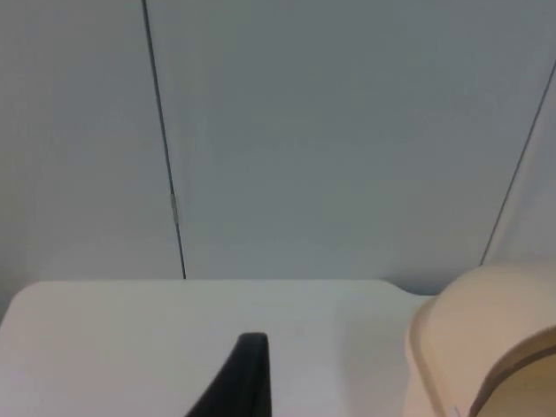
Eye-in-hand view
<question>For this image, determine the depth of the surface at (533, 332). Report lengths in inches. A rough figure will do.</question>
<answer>I'd estimate 15 inches.</answer>
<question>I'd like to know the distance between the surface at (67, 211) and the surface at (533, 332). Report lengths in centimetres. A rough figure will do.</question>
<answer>Roughly 51 centimetres in a straight line.</answer>
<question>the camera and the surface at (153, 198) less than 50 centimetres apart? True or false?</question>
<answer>false</answer>
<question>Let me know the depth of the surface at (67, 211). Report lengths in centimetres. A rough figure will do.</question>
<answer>About 64 centimetres.</answer>
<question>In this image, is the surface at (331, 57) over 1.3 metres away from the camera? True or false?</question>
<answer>false</answer>
